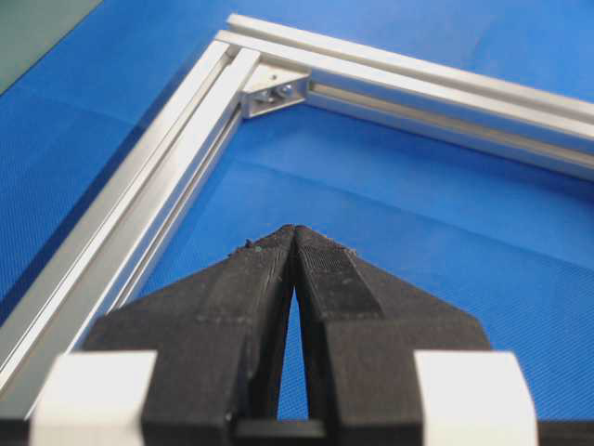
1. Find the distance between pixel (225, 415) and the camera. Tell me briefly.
The depth of pixel (225, 415) is 61 mm.
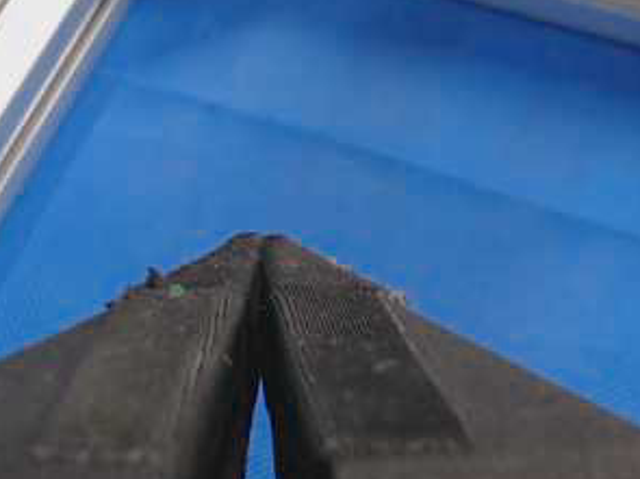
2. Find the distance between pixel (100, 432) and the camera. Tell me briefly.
The depth of pixel (100, 432) is 80 mm.
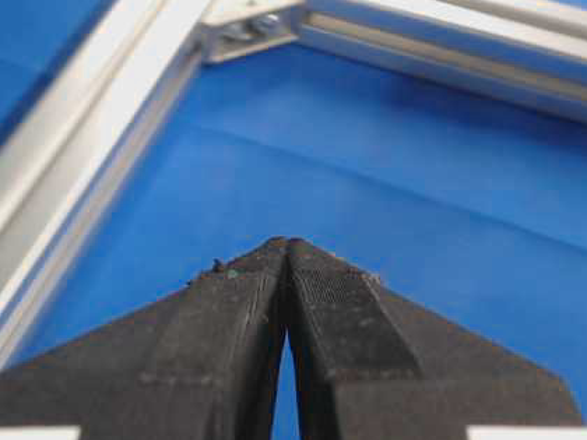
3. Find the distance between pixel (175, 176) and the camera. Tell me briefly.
The depth of pixel (175, 176) is 297 mm.
